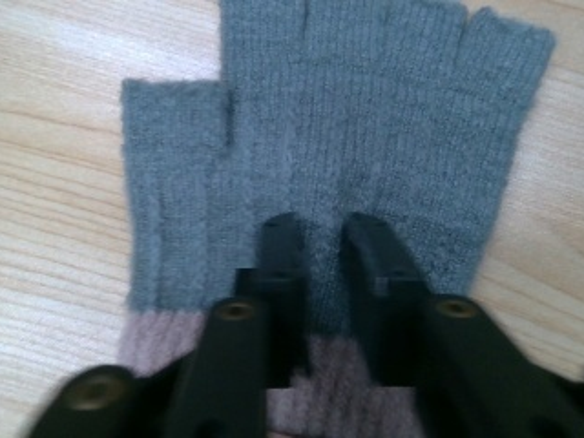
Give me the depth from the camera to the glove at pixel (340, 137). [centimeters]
Depth: 9.6 centimeters.
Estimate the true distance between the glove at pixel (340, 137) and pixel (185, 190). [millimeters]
Best guess: 40 millimeters.
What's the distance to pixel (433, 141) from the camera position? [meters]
0.095 meters from the camera.
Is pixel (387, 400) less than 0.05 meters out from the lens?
No.
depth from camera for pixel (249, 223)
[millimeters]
Approximately 96 millimeters.
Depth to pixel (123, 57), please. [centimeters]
The depth is 12.5 centimeters.
